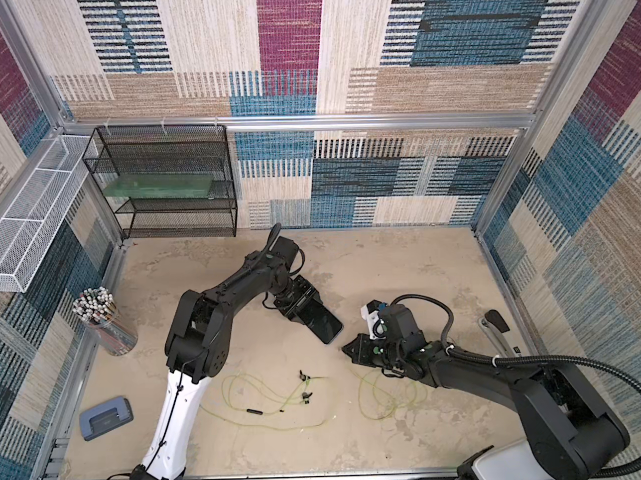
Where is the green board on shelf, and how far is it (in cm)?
(131, 185), 99.6 cm
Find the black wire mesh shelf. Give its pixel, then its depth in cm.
(153, 177), 108.5 cm
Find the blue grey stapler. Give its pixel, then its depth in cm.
(114, 412), 84.8 cm
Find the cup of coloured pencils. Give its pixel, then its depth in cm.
(116, 335), 91.2 cm
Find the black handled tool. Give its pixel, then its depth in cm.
(492, 322), 96.1 cm
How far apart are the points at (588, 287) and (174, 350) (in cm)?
88.2
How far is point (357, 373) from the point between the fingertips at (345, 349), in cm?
6.8
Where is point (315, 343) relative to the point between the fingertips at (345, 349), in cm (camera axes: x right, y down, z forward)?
-6.7, 0.0, 7.3
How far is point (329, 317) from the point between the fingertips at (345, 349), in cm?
10.0
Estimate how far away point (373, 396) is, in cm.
89.3
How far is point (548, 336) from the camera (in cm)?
96.9
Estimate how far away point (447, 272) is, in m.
1.13
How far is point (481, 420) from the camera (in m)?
0.85
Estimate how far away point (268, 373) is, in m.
0.93
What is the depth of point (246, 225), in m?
1.25
